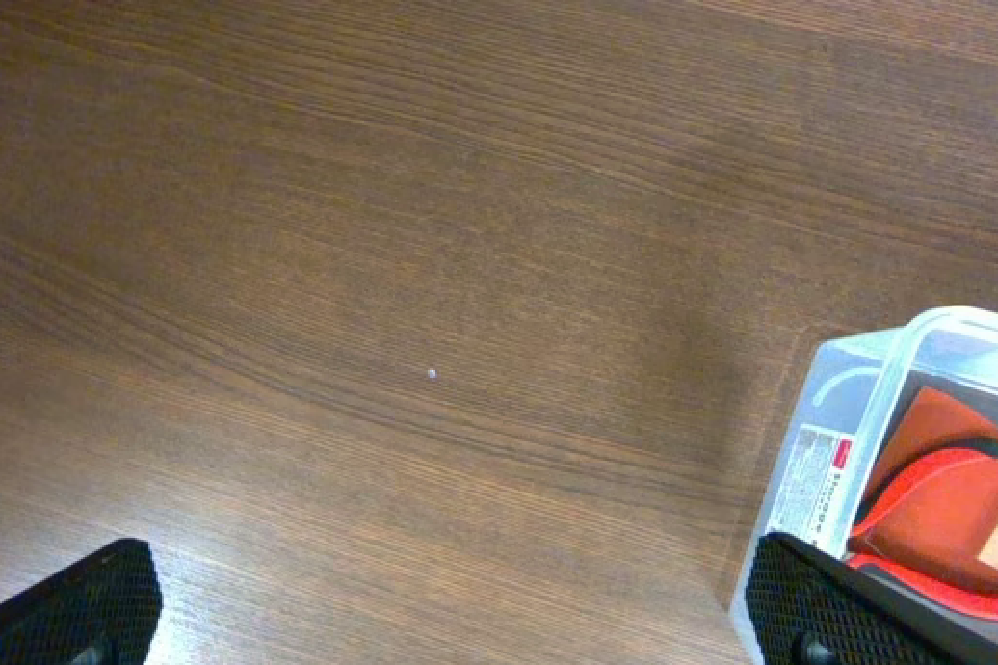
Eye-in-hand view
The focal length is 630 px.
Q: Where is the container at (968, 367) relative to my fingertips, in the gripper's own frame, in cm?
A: 25.8 cm right; 7.4 cm down; 20.7 cm forward
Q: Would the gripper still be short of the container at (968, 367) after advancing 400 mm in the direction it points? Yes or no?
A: no
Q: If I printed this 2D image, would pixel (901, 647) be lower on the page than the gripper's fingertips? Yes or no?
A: yes
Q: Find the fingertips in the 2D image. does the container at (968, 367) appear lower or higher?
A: higher
